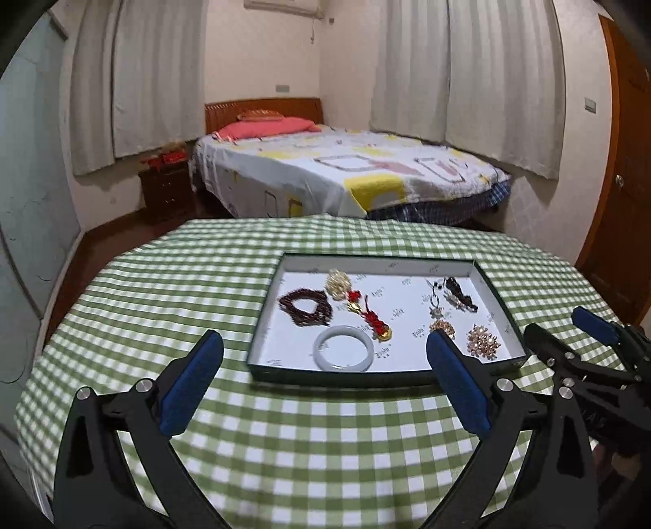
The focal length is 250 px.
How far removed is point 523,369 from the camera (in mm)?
232

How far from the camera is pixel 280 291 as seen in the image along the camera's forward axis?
0.366m

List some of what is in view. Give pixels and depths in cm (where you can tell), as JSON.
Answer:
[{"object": "dark red bead bracelet", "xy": [305, 305]}, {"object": "shallow green tray", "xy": [338, 377], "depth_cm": 22.2}, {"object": "bed", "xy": [346, 175], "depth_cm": 67.7}, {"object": "red knotted charm", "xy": [374, 322], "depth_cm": 30.7}, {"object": "white bangle", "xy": [343, 353]}, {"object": "wooden door", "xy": [627, 204]}]

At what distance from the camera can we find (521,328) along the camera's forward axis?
0.950 feet

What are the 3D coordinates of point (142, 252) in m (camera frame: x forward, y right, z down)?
(0.463, -0.421, -0.025)

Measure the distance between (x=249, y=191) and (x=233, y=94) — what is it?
175.8 centimetres

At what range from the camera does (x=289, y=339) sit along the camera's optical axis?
0.961ft

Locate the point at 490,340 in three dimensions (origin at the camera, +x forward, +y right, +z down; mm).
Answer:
(256, 207, 98)

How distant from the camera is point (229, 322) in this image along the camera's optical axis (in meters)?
0.314

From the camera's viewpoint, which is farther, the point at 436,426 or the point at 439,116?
the point at 439,116

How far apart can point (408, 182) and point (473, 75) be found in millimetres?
1359

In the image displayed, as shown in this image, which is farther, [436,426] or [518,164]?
[518,164]

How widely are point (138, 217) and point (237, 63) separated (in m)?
1.832

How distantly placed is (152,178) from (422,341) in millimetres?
2166

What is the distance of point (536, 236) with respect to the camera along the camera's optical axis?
129.7cm

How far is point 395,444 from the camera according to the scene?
0.600ft

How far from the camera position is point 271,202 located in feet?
3.049

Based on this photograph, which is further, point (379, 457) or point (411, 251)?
point (411, 251)
